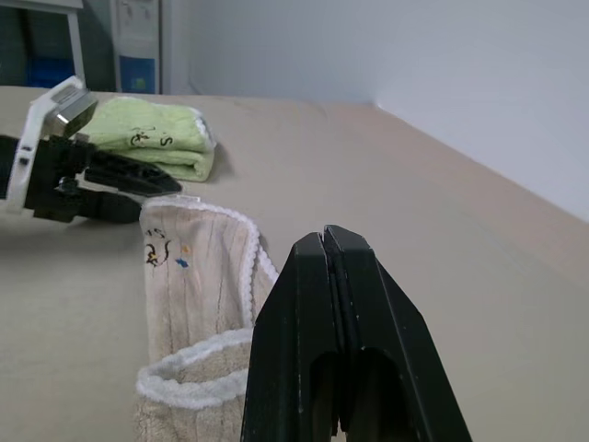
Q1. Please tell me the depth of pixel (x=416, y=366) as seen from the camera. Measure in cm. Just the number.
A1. 5.8

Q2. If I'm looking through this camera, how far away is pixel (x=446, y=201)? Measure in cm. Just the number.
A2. 48.2

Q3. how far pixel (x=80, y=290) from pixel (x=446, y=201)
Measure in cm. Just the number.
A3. 42.9

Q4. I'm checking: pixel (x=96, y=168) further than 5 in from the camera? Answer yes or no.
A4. yes

